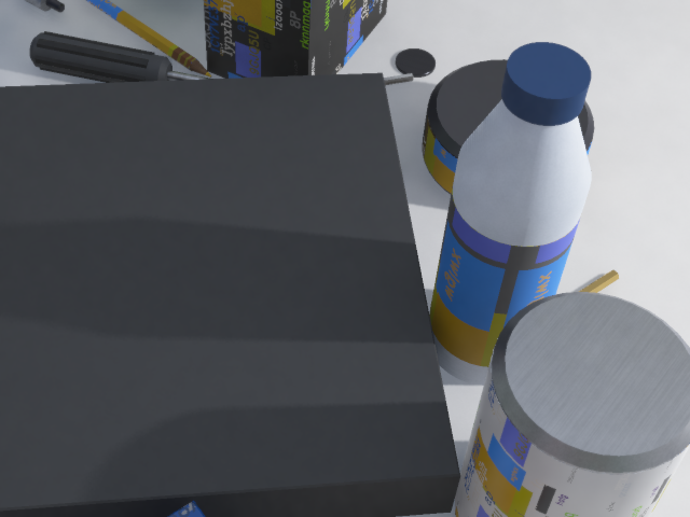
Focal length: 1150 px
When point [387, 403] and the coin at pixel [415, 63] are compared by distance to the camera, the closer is point [387, 403].
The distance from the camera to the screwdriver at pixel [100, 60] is 61.6 centimeters.
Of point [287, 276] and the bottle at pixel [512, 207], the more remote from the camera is point [287, 276].
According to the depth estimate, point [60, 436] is 45.5 centimeters from the camera.
